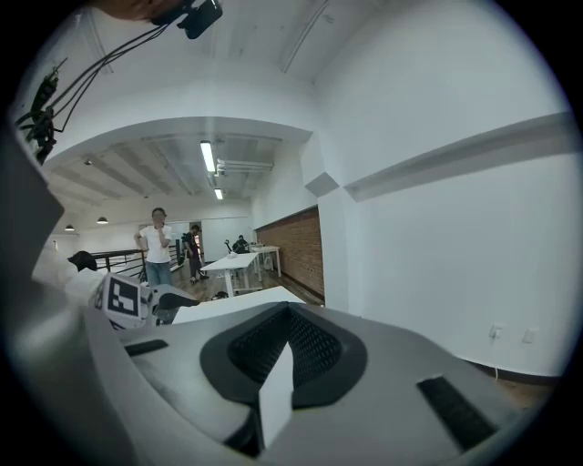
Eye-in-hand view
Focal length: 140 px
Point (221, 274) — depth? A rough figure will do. 126 inches
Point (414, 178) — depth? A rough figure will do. 28 inches
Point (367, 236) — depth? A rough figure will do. 43 inches
